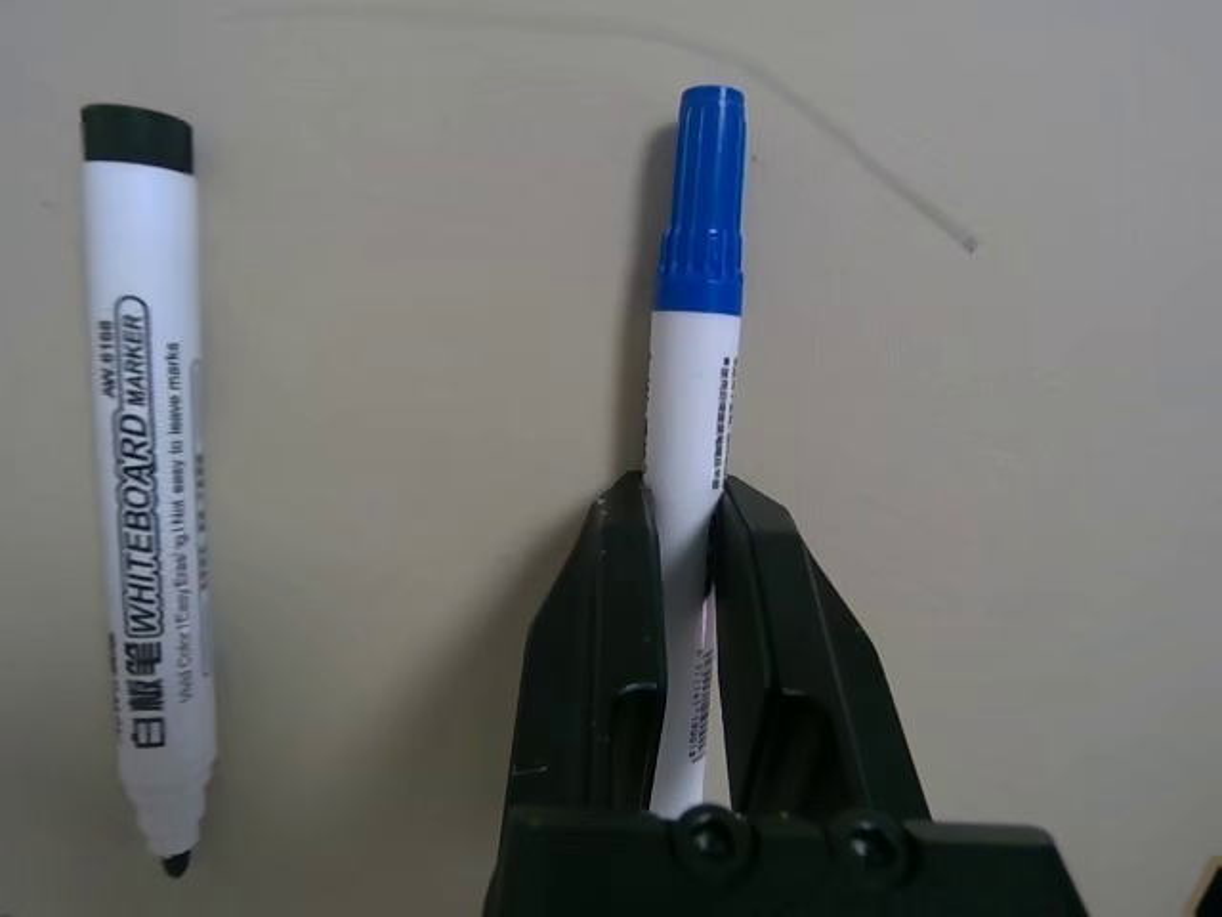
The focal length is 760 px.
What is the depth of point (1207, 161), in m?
0.134
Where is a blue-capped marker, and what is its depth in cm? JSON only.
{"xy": [701, 213], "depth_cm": 11.3}
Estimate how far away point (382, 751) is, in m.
0.132
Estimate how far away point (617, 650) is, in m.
0.084
